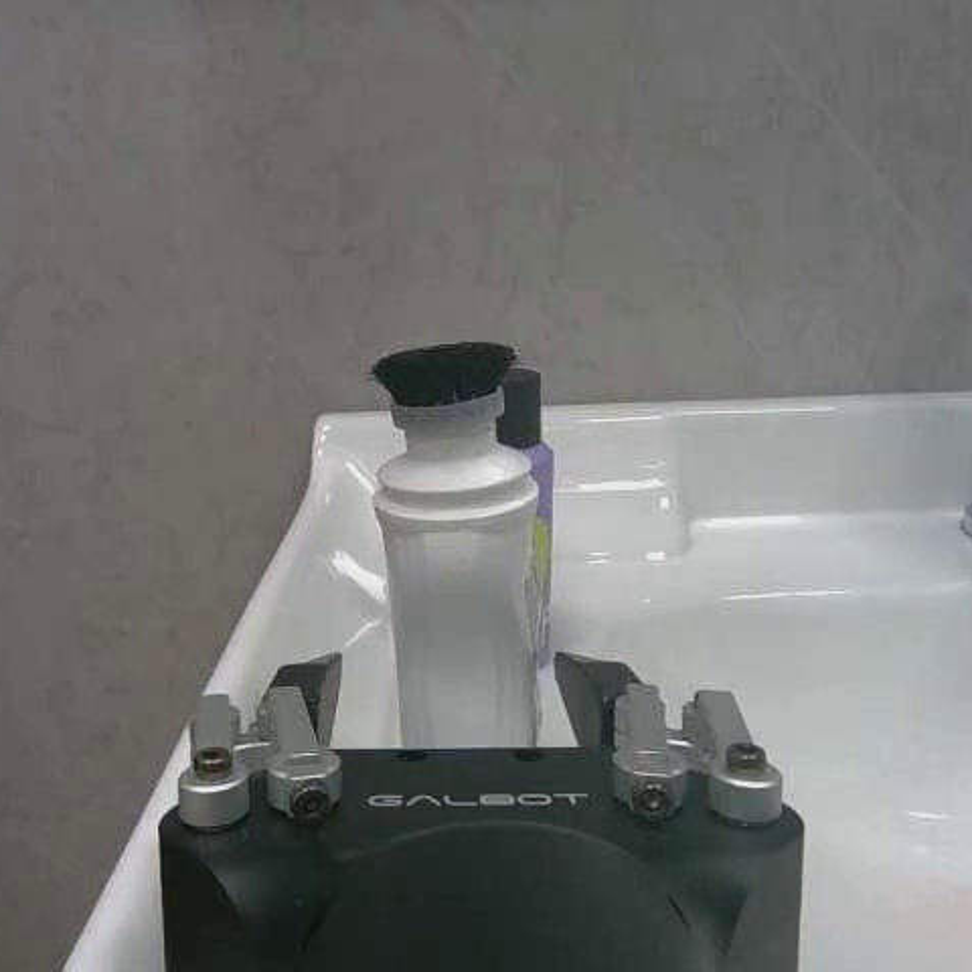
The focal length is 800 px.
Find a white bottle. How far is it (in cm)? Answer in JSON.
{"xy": [458, 495], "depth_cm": 18.0}
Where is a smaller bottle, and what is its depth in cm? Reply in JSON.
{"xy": [521, 385], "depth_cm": 30.3}
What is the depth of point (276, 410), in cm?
50.5
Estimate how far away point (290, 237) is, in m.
0.472
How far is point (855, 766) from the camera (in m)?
0.404
